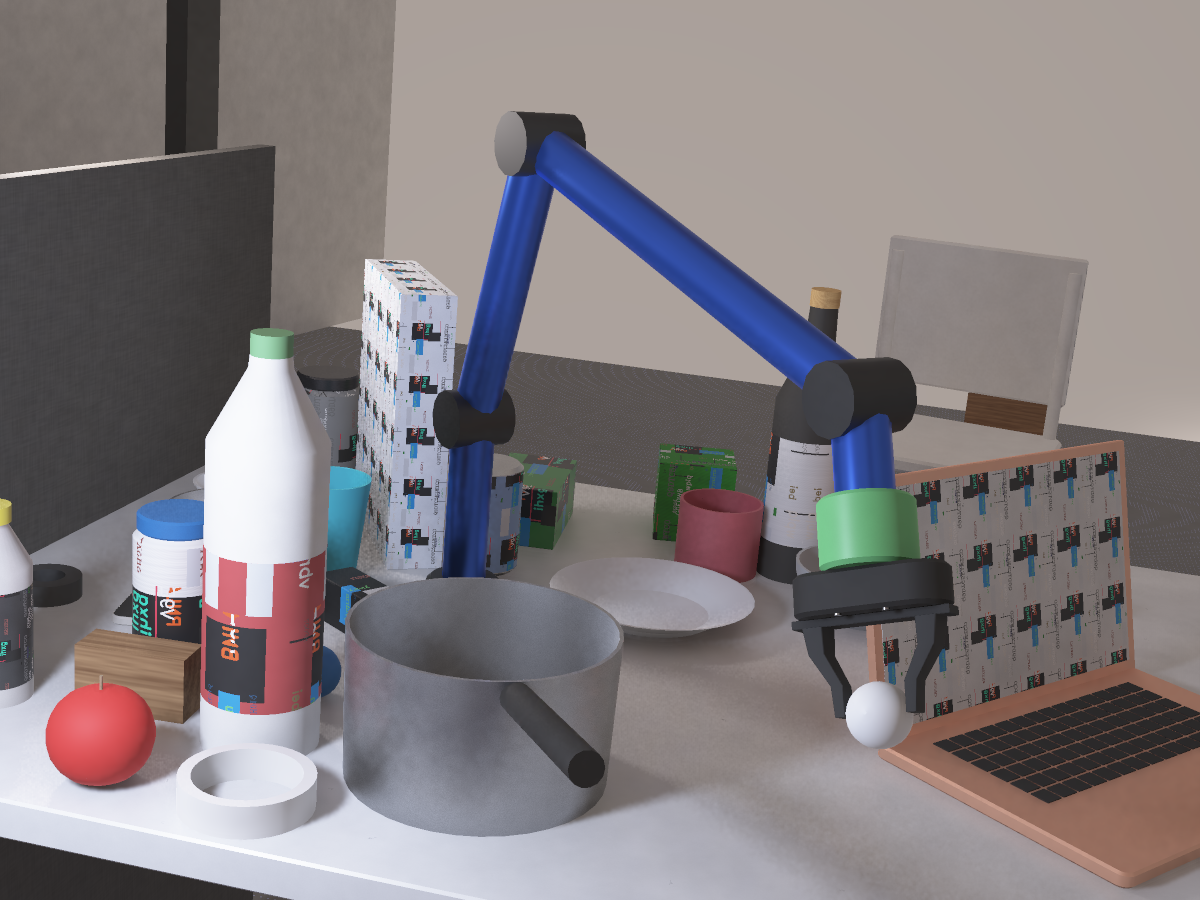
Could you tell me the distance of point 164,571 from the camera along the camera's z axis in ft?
3.986

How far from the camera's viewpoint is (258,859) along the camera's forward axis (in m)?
1.029

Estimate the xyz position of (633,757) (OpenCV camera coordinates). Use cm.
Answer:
(2.6, 23.5, 120.9)

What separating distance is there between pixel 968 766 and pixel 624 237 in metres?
0.484

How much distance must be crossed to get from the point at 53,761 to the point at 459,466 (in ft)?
1.526

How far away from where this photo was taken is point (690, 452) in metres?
1.756

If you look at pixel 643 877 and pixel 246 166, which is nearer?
pixel 643 877

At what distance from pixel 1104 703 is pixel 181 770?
77.1 centimetres

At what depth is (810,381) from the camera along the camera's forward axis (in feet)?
3.484

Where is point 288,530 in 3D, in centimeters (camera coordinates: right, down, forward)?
(-21.8, 5.6, 110.4)

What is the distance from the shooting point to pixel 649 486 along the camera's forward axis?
4.450 metres

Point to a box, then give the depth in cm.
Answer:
[404,409], 152.5 cm

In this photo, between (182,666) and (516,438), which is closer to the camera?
(182,666)

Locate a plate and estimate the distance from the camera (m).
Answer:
(657, 594), 1.551 m

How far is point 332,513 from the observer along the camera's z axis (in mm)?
1474

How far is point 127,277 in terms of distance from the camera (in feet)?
5.335

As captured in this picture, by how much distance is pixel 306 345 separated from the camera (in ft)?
19.284

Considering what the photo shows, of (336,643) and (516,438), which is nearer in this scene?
(336,643)

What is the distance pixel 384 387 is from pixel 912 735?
63.2 centimetres
